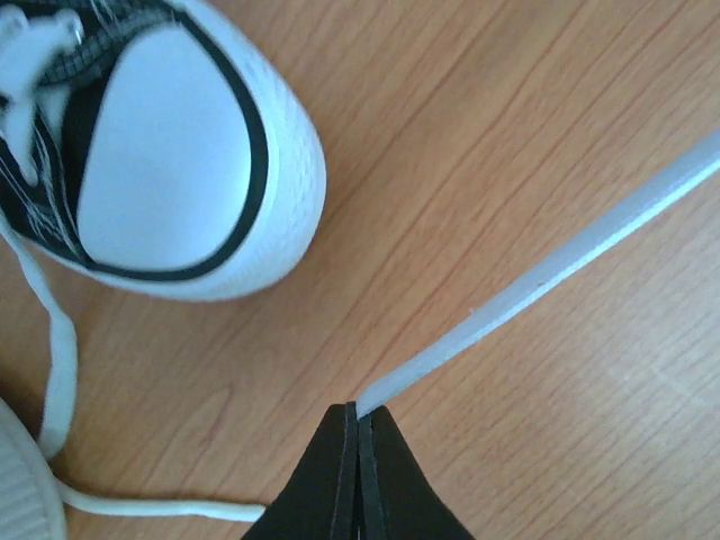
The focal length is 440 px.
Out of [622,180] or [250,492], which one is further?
[250,492]

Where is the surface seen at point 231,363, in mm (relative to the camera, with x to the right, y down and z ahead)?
(-45, 33, 159)

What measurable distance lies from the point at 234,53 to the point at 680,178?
120mm

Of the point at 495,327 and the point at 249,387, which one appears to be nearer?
the point at 495,327

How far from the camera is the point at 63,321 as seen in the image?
0.16 metres

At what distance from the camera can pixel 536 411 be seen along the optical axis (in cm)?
13.8

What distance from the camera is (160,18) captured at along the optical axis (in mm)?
106

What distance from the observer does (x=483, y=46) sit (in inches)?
4.81

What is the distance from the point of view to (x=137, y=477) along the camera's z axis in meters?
0.18

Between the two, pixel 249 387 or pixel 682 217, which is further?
pixel 249 387

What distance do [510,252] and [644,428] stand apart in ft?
0.22

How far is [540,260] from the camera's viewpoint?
5.10 inches

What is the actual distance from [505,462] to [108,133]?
15.1 cm

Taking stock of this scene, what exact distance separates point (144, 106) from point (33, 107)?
0.100ft

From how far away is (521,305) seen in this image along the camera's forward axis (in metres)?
0.13

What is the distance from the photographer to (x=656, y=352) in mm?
128

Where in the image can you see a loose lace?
[56,360]

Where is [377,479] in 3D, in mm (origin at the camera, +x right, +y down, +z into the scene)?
(3, 30, 63)
